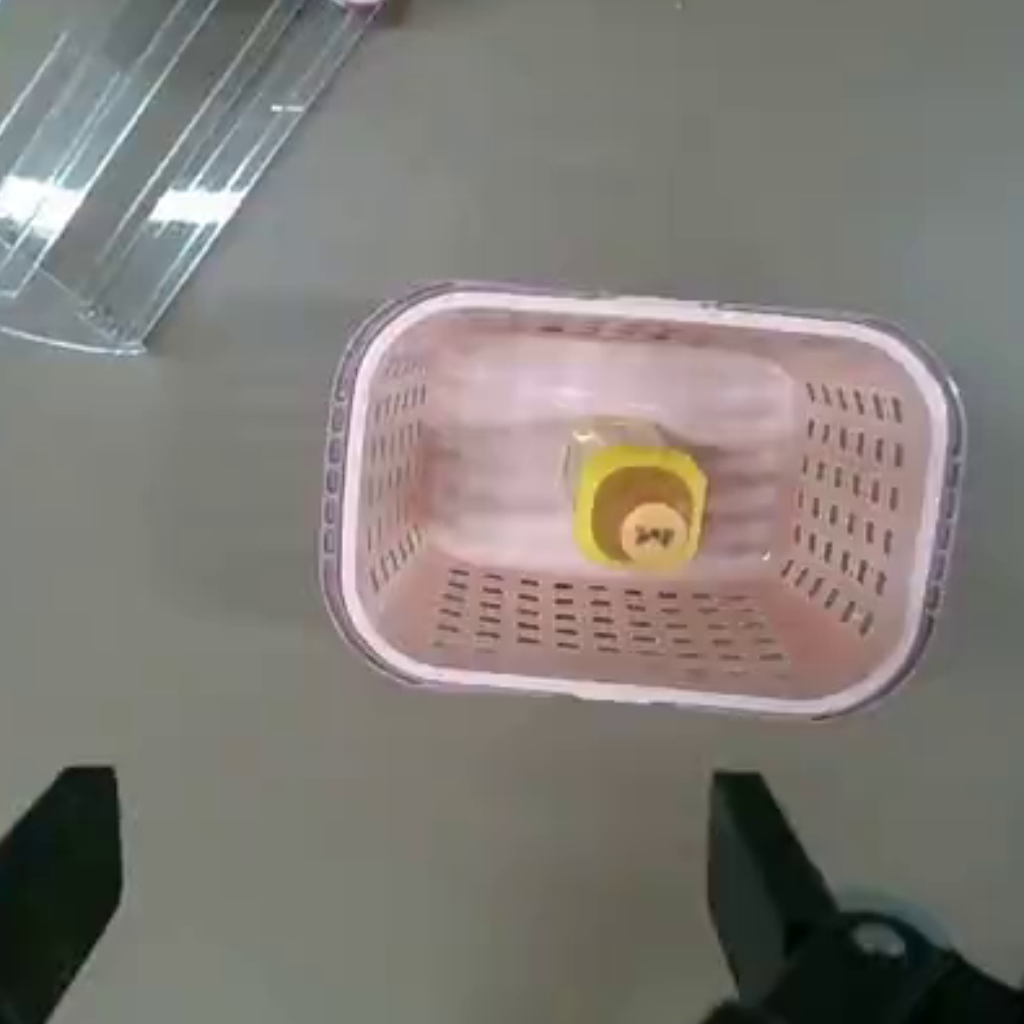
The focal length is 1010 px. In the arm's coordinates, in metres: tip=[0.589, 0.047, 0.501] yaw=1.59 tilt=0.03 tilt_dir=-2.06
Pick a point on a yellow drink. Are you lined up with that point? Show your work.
Yellow drink: pixel (639, 509)
Spot straight below the gripper: (493, 451)
Gap right in the image ≈ 0.068 m
Gap up in the image ≈ -0.002 m
Image right, in the arm's axes = (cos(yaw), sin(yaw)) = (cos(1.59), sin(1.59)) = (-0.019, 1.000)
Image up, in the arm's axes = (-sin(yaw), cos(yaw)) = (-1.000, -0.019)
Move = gap right * image right + gap up * image up = 0.068 * (-0.019, 1.000) + (-0.002) * (-1.000, -0.019) = (0.001, 0.068) m
Goal = tip + move = (0.589, 0.047) + (0.001, 0.068) = (0.590, 0.115) m
Distance to move = sqrt(0.001^2 + 0.068^2) = 0.068 m
Lined up (within 0.02 m)? 0.068 >= 0.02, so no
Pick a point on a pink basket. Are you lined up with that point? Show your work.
Pink basket: pixel (626, 649)
Spot straight below the gripper: (493, 451)
Gap right in the image ≈ 0.075 m
Gap up in the image ≈ -0.098 m
Image right, in the arm's axes = (cos(yaw), sin(yaw)) = (cos(1.59), sin(1.59)) = (-0.019, 1.000)
Image up, in the arm's axes = (-sin(yaw), cos(yaw)) = (-1.000, -0.019)
Move = gap right * image right + gap up * image up = 0.075 * (-0.019, 1.000) + (-0.098) * (-1.000, -0.019) = (0.097, 0.077) m
Goal = tip + move = (0.589, 0.047) + (0.097, 0.077) = (0.686, 0.124) m
Distance to move = sqrt(0.097^2 + 0.077^2) = 0.124 m
Lined up (within 0.02 m)? 0.124 >= 0.02, so no
